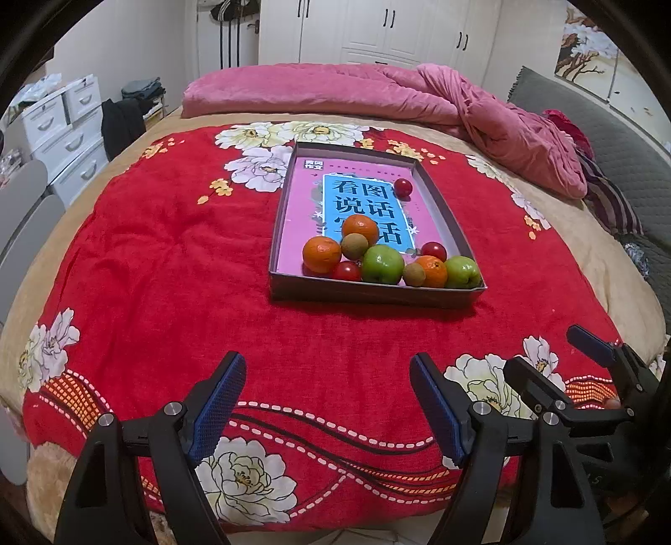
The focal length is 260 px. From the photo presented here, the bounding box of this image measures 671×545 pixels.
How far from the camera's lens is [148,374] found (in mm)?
178

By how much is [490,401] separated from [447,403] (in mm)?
176

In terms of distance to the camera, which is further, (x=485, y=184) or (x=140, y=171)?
(x=485, y=184)

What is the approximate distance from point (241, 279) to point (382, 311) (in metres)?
0.145

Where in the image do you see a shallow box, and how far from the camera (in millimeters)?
(378, 296), 243 millimeters

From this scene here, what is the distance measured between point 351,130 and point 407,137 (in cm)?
14.3

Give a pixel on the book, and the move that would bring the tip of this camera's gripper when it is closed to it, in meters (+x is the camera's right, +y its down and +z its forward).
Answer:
(302, 197), offset (-0.039, -0.159, 0.214)

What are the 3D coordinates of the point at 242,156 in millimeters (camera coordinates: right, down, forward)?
(-158, -234, 402)

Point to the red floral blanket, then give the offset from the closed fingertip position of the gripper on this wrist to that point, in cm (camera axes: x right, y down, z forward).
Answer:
[168,260], offset (-18.5, -6.5, 12.2)

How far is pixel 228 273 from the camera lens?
25.3 centimetres

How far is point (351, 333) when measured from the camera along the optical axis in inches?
9.24

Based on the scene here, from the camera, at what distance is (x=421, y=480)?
0.528ft

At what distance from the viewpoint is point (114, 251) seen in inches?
9.67

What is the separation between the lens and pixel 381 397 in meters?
0.200

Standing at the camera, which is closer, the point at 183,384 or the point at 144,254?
the point at 183,384

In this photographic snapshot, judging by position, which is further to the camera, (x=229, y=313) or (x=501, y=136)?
(x=501, y=136)

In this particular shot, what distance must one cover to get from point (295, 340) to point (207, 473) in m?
0.141

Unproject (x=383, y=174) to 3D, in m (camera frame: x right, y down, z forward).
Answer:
(0.093, -0.199, 0.421)

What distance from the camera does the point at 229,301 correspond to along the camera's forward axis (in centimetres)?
23.4

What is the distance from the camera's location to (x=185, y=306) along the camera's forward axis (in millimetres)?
221
